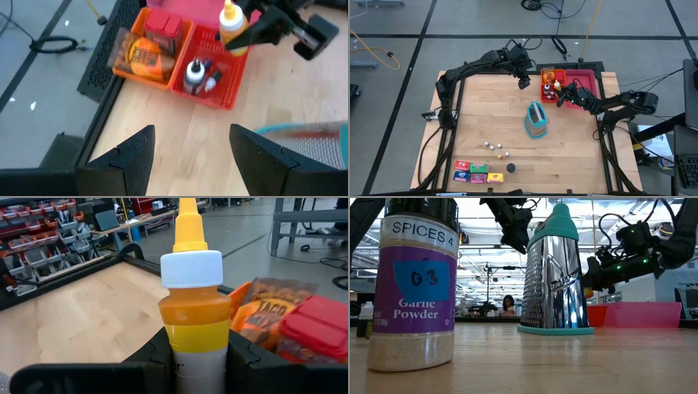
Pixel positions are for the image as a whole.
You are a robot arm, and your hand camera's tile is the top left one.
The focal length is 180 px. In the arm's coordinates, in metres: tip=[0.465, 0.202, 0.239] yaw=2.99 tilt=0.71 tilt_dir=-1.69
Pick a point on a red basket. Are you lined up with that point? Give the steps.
Red basket: pixel (228, 93)
Going straight down, the gripper lands at: (184, 154)
Offset right in the image ≈ 0.085 m
Offset up in the image ≈ 0.108 m
Image right, in the arm's axes = (cos(yaw), sin(yaw)) = (cos(2.99), sin(2.99)) = (-0.989, 0.151)
Image up, in the arm's axes = (-sin(yaw), cos(yaw)) = (-0.151, -0.989)
Move = offset right × image right + offset up × image up = 0.085 × (-0.989, 0.151) + 0.108 × (-0.151, -0.989) = (-0.100, -0.094) m
Goal = tip + move = (0.465, 0.202) + (-0.100, -0.094) = (0.365, 0.108) m
Length of the move = √((-0.100)² + (-0.094)²) = 0.137 m
Lined up (within 0.02 m)? 0.137 ≥ 0.02, so no
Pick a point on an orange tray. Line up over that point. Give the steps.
Orange tray: pixel (128, 70)
Going straight down, the gripper lands at: (184, 154)
Offset right in the image ≈ -0.104 m
Offset up in the image ≈ 0.147 m
Image right, in the arm's axes = (cos(yaw), sin(yaw)) = (cos(2.99), sin(2.99)) = (-0.989, 0.151)
Image up, in the arm's axes = (-sin(yaw), cos(yaw)) = (-0.151, -0.989)
Move = offset right × image right + offset up × image up = -0.104 × (-0.989, 0.151) + 0.147 × (-0.151, -0.989) = (0.081, -0.161) m
Goal = tip + move = (0.465, 0.202) + (0.081, -0.161) = (0.546, 0.041) m
Length of the move = √(0.081² + (-0.161)²) = 0.180 m
Already lined up (within 0.02 m)? 0.180 ≥ 0.02, so no
